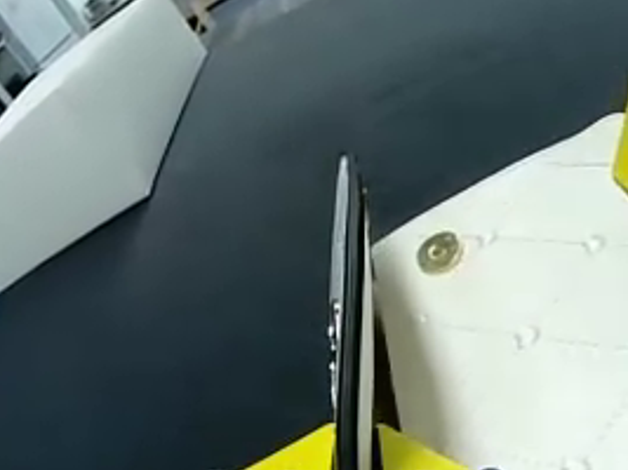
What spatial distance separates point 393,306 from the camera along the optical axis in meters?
0.19

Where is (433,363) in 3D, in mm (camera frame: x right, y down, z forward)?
(41, 44, 163)

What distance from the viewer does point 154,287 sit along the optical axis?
374mm

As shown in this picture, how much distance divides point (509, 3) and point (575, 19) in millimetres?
86

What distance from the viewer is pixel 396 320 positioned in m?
0.18

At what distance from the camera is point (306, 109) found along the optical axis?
44.8cm

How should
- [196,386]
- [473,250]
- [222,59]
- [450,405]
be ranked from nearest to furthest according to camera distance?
[450,405], [473,250], [196,386], [222,59]

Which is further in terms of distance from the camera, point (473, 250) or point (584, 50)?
point (584, 50)

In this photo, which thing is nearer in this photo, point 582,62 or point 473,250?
point 473,250

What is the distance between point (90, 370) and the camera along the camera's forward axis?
1.140 ft

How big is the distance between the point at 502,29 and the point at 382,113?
5.41 inches

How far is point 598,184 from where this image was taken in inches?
6.51

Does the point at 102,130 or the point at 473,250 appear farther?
the point at 102,130

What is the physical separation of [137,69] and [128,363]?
37.3cm

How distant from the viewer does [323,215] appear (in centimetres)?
32.7

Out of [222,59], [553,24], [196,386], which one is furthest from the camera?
[222,59]

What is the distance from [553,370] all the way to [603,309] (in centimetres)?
2.5

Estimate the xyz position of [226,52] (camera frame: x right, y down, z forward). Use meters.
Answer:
(-0.138, -0.282, 0.729)

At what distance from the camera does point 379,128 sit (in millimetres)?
366

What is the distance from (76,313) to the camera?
0.42m

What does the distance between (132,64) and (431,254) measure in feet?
1.60

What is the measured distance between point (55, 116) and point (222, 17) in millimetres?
751

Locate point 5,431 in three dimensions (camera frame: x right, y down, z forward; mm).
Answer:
(-279, 170, 358)
